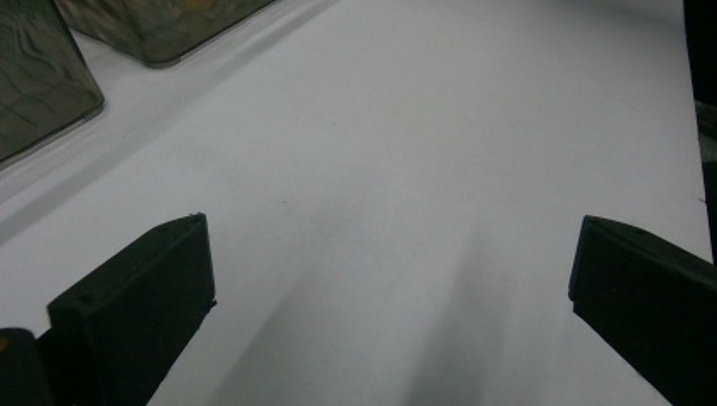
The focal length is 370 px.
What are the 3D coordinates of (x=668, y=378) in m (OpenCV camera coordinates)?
(0.054, 0.031, 0.064)

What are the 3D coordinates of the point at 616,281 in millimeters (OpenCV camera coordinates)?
(51, 15, 71)

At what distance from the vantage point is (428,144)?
17.8 cm

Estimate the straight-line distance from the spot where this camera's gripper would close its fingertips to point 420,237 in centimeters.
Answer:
3.5

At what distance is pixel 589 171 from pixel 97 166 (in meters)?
0.222

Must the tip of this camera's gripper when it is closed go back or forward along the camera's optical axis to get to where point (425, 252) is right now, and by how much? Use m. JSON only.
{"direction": "forward", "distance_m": 0.027}

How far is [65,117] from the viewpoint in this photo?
0.504 ft

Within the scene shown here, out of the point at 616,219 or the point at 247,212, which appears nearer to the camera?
the point at 247,212

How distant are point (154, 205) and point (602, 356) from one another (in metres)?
0.170

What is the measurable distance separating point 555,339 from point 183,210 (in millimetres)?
143

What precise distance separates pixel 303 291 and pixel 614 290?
0.089 metres

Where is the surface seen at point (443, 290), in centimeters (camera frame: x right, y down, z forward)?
(3.1, 3.1, 13.2)

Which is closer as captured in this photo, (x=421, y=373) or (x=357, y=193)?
(x=421, y=373)

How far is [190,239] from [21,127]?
0.122 meters

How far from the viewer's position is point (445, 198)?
159mm

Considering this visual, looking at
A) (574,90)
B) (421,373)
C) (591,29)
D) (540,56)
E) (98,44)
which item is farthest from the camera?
(591,29)

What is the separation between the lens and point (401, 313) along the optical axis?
0.125 metres

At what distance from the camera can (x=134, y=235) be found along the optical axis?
0.430 ft

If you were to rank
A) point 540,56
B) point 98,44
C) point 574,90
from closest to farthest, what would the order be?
point 98,44
point 574,90
point 540,56

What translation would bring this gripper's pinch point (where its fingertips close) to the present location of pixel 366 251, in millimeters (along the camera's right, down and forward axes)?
(-7, 11, 25)

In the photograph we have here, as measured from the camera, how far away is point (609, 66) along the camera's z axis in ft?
0.807

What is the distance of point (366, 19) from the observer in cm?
24.7

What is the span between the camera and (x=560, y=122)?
0.201 metres

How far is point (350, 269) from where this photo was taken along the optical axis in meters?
0.133

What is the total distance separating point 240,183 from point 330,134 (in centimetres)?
4.9

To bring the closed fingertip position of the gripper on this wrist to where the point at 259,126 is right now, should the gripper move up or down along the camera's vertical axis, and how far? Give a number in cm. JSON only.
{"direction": "up", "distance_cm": 4.4}
